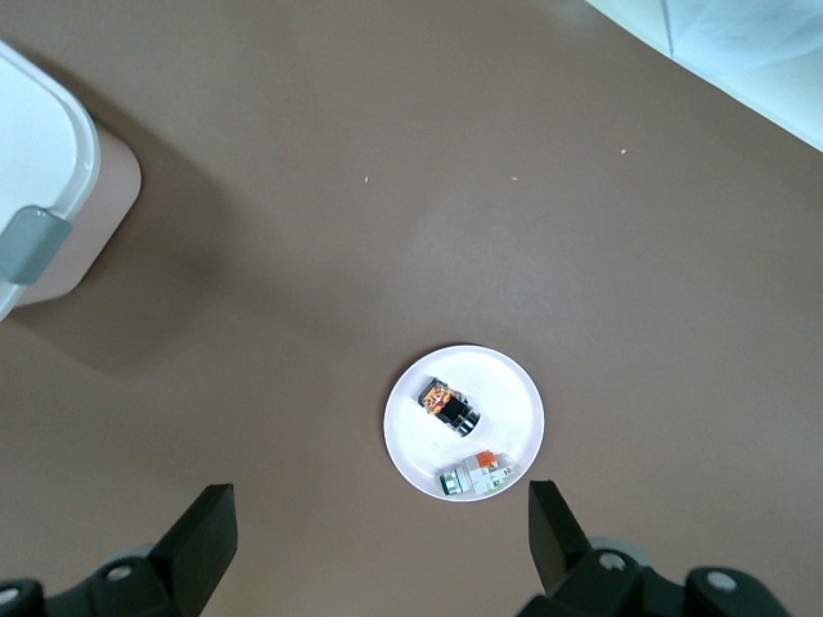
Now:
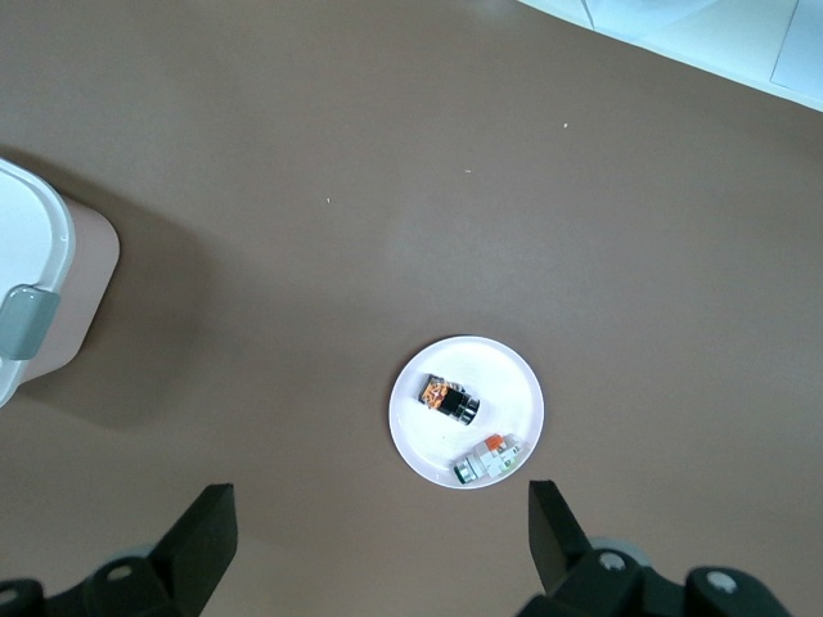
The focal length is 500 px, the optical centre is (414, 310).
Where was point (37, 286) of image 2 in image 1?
[50, 210]
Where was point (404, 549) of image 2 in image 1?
[373, 549]
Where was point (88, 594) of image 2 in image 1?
on the gripper
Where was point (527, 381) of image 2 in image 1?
[531, 403]
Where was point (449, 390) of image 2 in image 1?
[451, 398]
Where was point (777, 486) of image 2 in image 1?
[758, 556]
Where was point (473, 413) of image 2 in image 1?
[472, 426]
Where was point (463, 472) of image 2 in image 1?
[449, 483]
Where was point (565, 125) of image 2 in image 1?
[623, 150]
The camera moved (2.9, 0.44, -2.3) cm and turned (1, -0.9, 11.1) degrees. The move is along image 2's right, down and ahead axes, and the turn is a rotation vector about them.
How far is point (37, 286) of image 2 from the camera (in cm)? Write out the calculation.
Same point in image 1: (50, 210)
Lens distortion: small
With the camera's turn undone = (50, 210) rotated by (-1, 0.9, -11.1) degrees = (51, 290)
Parallax in x = 51 - 37 = 14 px
Pixels from centre = 51 - 414 = -363 px
Depth = (focal length * move right - pixels from centre * move ahead) / parallax = (500 * 2.9 - (-363) * (-2.3)) / 14 = (1450 - 834.9) / 14 = 615.1 / 14 = 43.9 cm
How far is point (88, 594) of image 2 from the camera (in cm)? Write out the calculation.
Same point in image 1: it moves with the camera, so can't triangulate
Depth by eye ≈ 9.7 cm
